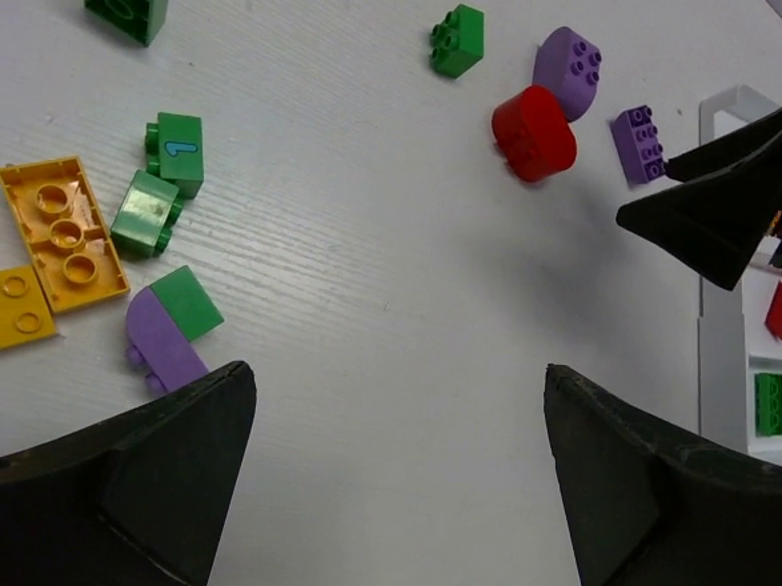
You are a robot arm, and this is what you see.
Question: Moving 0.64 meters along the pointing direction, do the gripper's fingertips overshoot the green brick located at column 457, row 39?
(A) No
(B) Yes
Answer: B

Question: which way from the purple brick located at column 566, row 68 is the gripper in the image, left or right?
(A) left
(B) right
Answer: A

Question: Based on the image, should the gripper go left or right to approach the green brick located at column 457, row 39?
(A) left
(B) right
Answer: B

